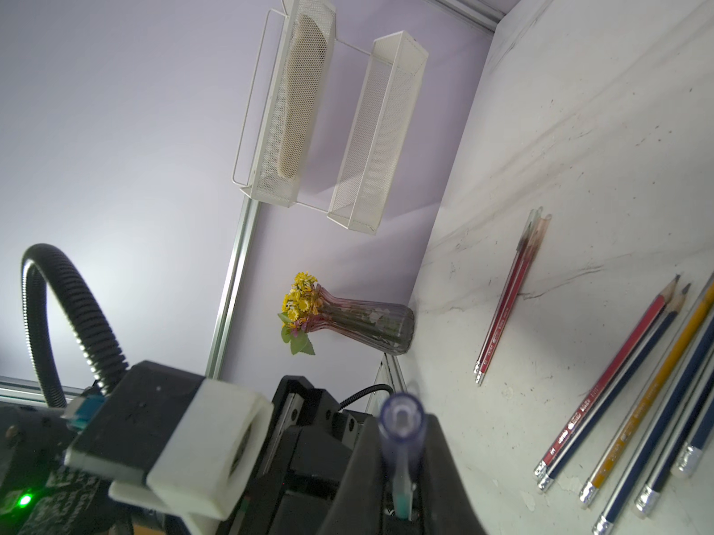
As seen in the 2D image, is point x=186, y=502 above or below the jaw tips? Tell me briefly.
In the 2D image, point x=186, y=502 is below the jaw tips.
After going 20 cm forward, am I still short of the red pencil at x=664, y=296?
no
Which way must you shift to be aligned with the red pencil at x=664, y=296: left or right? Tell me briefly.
Right, judging by the image.
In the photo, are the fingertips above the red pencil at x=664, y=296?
No.
